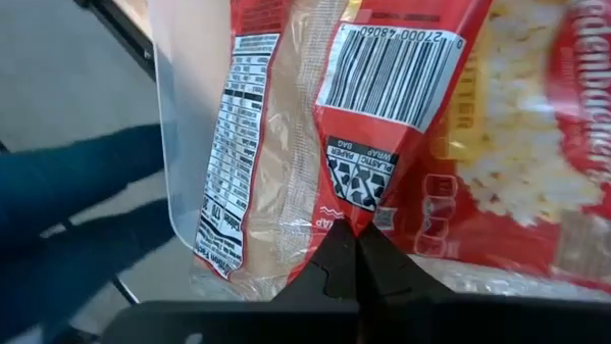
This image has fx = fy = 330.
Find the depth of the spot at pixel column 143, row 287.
around 153.3 cm

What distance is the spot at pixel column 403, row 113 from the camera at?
around 8.9 cm

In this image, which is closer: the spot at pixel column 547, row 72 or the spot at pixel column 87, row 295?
the spot at pixel column 547, row 72

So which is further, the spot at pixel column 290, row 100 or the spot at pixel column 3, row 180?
the spot at pixel column 3, row 180

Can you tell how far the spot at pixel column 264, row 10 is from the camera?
around 12.8 cm

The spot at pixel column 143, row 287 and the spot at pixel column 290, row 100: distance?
around 169.9 cm

